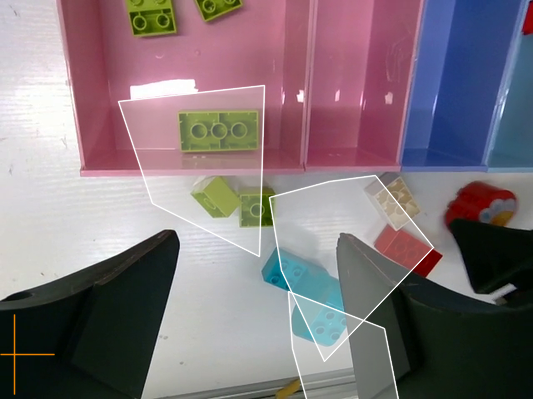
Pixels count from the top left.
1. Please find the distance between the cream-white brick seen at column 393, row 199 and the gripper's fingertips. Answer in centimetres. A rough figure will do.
21
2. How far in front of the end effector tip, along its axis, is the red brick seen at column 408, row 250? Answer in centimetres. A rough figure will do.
9
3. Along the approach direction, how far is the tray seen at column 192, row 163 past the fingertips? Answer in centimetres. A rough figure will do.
9
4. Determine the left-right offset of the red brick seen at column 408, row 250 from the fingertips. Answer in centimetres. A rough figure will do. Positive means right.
15
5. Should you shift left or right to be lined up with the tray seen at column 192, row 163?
left
